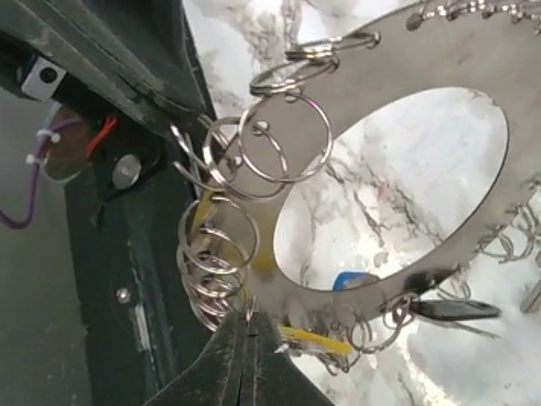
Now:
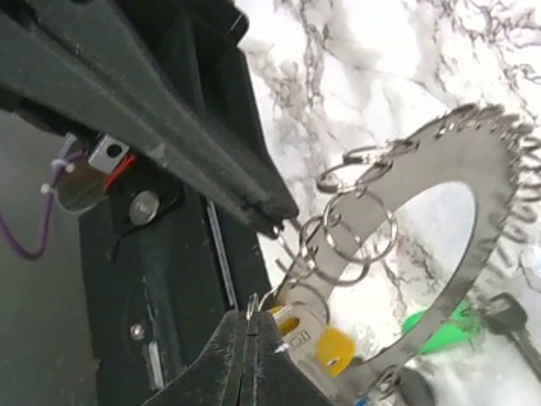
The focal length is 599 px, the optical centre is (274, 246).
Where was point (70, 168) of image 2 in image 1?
[55, 137]
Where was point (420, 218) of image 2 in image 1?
[400, 163]
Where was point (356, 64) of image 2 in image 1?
[333, 11]
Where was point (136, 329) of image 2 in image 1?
[122, 293]
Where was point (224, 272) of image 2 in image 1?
hidden
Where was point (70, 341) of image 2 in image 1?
[59, 309]
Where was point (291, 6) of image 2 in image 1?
out of view
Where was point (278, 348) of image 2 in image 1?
on the gripper
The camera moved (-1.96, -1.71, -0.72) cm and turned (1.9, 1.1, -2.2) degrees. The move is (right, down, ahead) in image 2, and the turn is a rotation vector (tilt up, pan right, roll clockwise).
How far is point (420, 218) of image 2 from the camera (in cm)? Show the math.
Same point in image 1: (400, 163)
Lens distortion: small
Without the rotation = (400, 163) rotated by (-1.9, -1.1, 2.2) degrees = (390, 188)
Shift in x = 390 − 420 = -30 px
Pixels from centre = 390 − 274 = 116 px
Depth = (focal length × move right − pixels from centre × move ahead) / shift = (599 × (-1.96) − 116 × (-0.72)) / (-30) = (-1174.04 − (-83.52)) / (-30) = -1090.52 / (-30) = 36.4 cm
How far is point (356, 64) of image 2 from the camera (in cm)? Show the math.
Same point in image 1: (333, 11)
Lens distortion: small
Without the rotation = (333, 11) rotated by (-1.9, -1.1, 2.2) degrees = (329, 36)
Shift in y = 36 − 64 = -28 px
Pixels from centre = 36 − 246 = -210 px
Depth = (focal length × move down − pixels from centre × move ahead) / shift = (599 × (-1.71) − (-210) × (-0.72)) / (-28) = (-1024.29 − 151.2) / (-28) = -1175.49 / (-28) = 42.0 cm
